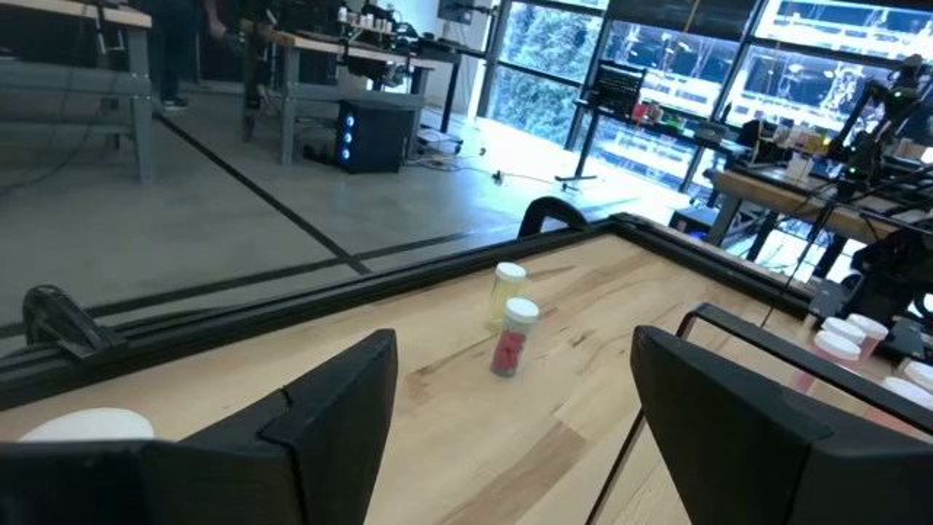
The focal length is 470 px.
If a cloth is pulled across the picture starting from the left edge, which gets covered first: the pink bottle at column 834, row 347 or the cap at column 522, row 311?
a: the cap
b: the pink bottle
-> a: the cap
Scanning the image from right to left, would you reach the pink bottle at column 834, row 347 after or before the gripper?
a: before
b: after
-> a: before
